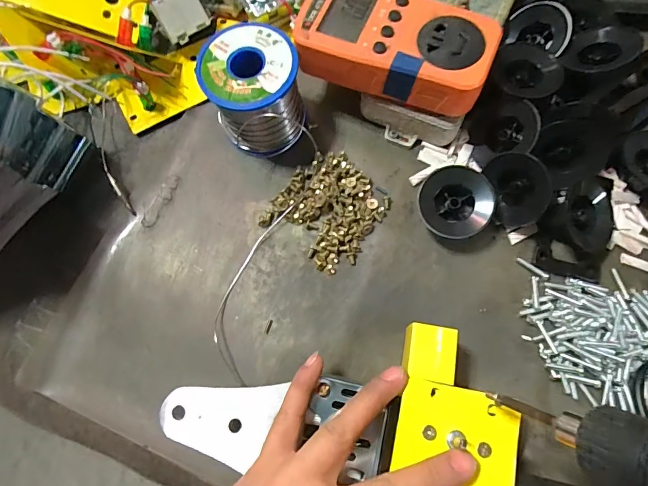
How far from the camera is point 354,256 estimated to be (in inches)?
11.01

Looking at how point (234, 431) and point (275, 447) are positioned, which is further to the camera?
point (234, 431)

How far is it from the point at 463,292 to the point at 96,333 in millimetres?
253

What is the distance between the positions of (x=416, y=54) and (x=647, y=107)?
0.616ft

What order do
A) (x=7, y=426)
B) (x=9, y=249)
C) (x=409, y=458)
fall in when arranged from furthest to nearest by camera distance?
(x=7, y=426) → (x=9, y=249) → (x=409, y=458)

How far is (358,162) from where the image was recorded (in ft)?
0.986

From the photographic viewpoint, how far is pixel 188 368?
0.856 ft

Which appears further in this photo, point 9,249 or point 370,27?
point 9,249

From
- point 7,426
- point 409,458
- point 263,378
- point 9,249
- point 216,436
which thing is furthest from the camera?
point 7,426

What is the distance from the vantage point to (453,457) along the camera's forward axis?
19.6cm

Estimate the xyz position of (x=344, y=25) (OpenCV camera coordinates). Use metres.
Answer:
(0.014, -0.143, 0.261)

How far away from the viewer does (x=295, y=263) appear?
0.281 metres

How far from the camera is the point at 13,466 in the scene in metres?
0.950

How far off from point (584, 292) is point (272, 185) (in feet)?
0.747

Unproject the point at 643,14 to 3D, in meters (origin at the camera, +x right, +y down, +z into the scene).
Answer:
(0.253, -0.181, 0.315)

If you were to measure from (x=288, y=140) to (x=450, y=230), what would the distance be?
0.453 feet

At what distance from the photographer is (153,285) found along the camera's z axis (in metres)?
0.279

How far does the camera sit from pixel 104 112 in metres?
0.316

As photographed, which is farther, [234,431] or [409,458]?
[234,431]

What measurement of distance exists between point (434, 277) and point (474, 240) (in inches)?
1.57

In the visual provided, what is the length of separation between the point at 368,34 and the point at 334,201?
0.111 meters

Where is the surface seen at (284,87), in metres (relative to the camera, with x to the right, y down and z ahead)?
(-0.025, -0.099, 0.253)

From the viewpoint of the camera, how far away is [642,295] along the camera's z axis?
26.4cm
